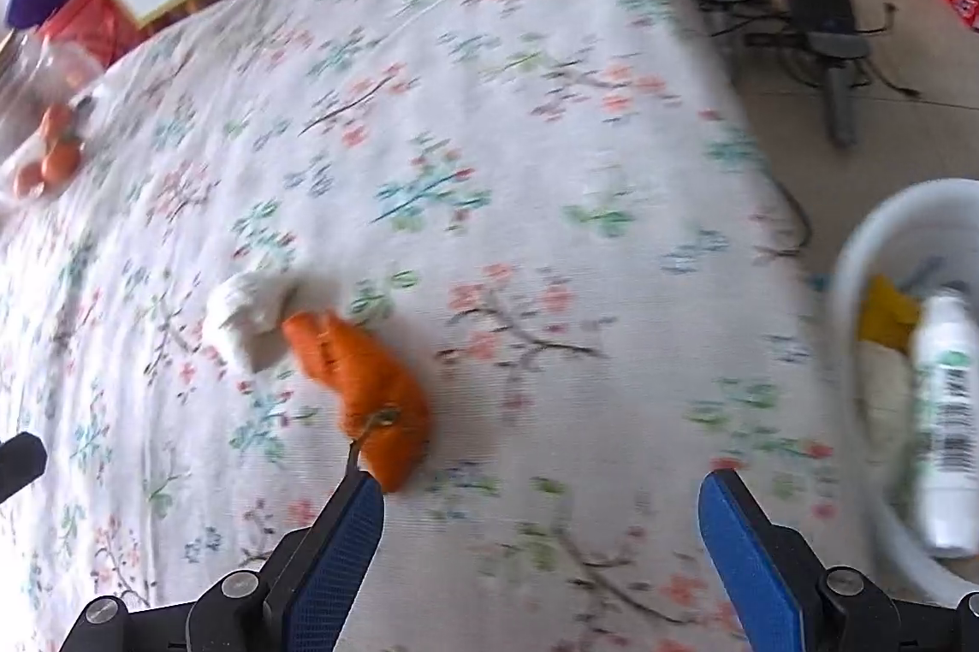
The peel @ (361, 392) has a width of 2.6 centimeters.
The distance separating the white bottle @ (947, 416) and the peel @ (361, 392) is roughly 21.4 centimeters.
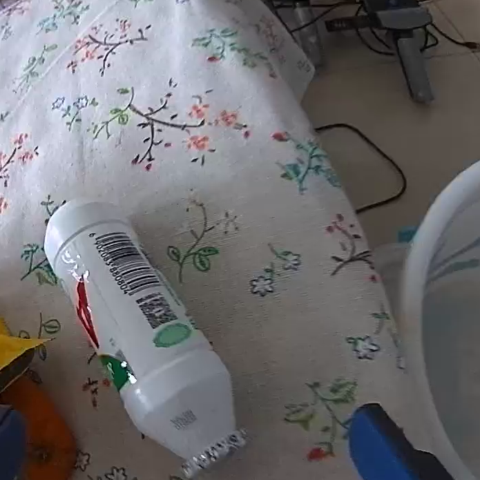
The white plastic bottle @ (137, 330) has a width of 3.2 centimeters.
